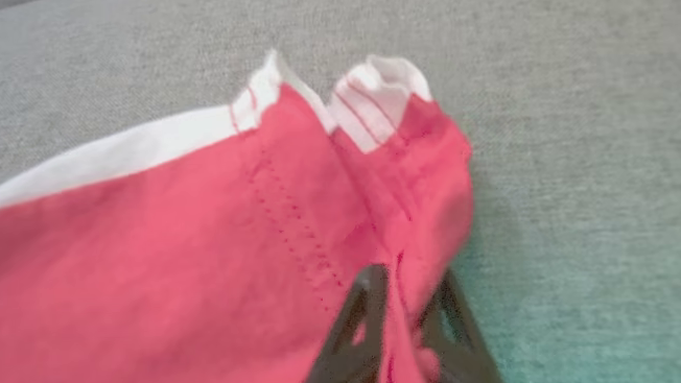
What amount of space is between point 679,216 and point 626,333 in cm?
2.6

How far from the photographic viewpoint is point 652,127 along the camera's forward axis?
0.334 feet

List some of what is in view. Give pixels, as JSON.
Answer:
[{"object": "garment", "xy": [93, 311]}]

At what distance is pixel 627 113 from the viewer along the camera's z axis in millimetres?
105

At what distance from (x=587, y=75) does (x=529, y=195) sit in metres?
0.035

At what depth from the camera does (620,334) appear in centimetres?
8.3

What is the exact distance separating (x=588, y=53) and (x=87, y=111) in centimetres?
13.4

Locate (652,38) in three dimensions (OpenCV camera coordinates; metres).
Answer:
(0.072, -0.036, 0.115)

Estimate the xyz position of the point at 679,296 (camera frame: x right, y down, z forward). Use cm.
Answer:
(5.9, 1.8, 8.3)

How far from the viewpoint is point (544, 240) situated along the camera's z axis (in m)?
0.095

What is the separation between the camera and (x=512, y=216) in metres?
0.099

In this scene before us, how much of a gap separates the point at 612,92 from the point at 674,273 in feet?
0.144

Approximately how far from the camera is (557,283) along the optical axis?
9.0 cm

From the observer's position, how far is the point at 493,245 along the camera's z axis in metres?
0.097

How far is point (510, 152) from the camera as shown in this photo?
0.108 m
